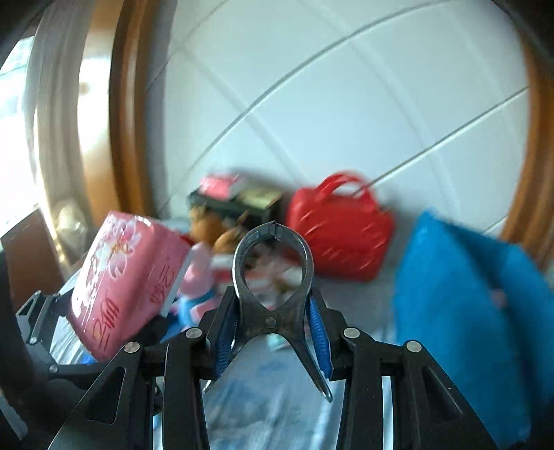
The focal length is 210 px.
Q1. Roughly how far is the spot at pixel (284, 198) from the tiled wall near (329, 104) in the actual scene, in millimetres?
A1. The estimated distance from the tiled wall near (329, 104) to the spot at pixel (284, 198) is 338 mm.

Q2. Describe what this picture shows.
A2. A black gripper holds a pair of scissors with the blades pointing down, with a pink package, a red bag, a blue bag and other mixed items behind it.

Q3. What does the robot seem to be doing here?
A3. Picking up or moving scissors

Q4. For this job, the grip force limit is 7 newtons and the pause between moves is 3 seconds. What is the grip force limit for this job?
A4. The grip force limit is 7 newtons.

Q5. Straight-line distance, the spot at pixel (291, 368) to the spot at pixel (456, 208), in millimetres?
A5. Measured in 3D, the distance from the spot at pixel (291, 368) to the spot at pixel (456, 208) is 721 mm.

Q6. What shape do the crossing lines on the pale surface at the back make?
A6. Diamond shapes

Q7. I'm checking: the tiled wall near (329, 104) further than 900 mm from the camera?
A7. nope

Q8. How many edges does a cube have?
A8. A cube has 12 edges.

